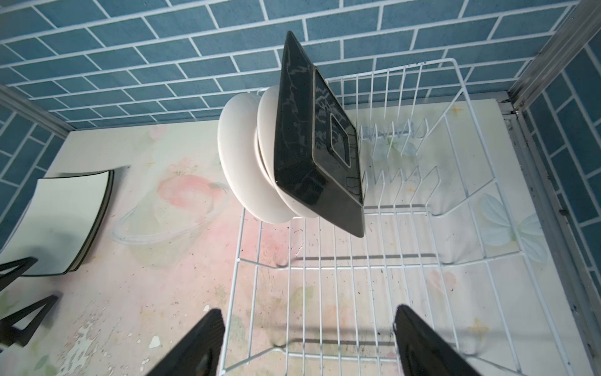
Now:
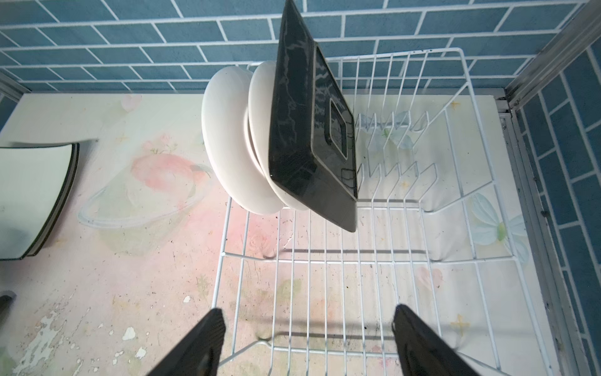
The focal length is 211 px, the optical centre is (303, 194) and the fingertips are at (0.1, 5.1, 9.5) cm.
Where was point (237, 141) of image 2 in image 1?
[249, 158]
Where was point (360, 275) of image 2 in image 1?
[371, 280]
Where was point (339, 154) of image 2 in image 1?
[341, 163]
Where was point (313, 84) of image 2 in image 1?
[313, 102]
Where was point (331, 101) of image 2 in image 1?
[332, 116]
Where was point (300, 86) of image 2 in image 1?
[302, 105]
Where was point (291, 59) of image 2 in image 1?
[293, 82]
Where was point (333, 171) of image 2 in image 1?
[337, 180]
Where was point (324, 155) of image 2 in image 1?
[327, 165]
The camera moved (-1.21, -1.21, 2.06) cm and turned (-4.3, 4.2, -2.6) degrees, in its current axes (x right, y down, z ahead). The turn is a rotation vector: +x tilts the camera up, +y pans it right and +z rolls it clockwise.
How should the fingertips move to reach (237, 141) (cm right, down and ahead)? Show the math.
In image 1: (249, 158)
Lens distortion: small
Corrected for the turn = (249, 158) rotated by (4.3, -4.2, 2.6) degrees = (233, 138)
Parallax in x = 233 - 237 = -4 px, too small to triangulate
Depth by eye ~ 25.9 cm
Right of the camera ~ -8.1 cm
Down from the camera ~ -6.1 cm
From the fingertips = (right, down, depth) - fingertips = (-8.1, -6.1, 25.9) - (0.1, 5.1, 9.5) = (-8.2, -11.2, 16.4) cm
Between the fingers? no
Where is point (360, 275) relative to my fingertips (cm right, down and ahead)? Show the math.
In image 1: (371, 280)
Lens distortion: small, but non-square pixels can throw off triangulation
Depth by eye ~ 33.4 cm
Right of the camera ~ 9.0 cm
Down from the camera ~ 11.9 cm
From the fingertips = (right, down, depth) - fingertips = (9.0, 11.9, 33.4) - (0.1, 5.1, 9.5) = (8.9, 6.8, 23.9) cm
Between the fingers? no
